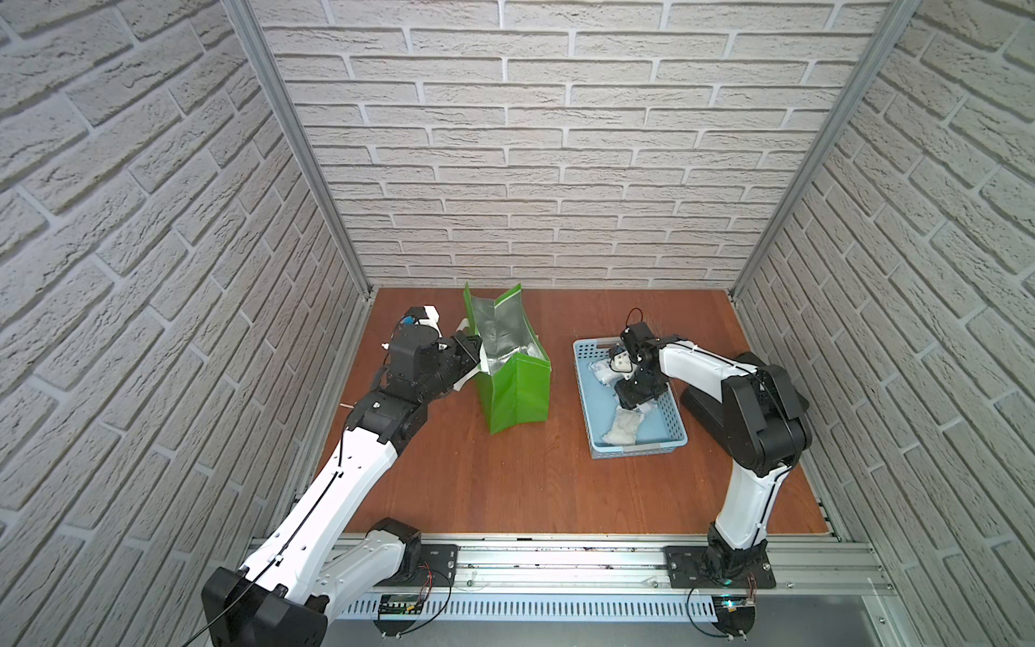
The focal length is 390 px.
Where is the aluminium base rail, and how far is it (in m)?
(533, 581), 0.757 m
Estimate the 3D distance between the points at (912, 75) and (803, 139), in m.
0.21
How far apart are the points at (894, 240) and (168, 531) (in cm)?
131.9
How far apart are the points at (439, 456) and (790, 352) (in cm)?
92.5
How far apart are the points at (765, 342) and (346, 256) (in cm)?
123.9
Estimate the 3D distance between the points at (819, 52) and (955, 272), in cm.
49.3
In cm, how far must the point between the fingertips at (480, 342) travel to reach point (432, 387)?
17.6
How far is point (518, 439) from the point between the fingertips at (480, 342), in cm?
31.1
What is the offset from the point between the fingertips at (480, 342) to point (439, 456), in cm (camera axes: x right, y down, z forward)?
-11.4, 26.9, 15.2
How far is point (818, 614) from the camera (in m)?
0.72
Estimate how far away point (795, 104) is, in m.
0.84
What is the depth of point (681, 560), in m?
0.76
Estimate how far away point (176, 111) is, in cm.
58.9
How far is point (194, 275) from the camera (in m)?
0.63
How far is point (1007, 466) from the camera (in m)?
0.55
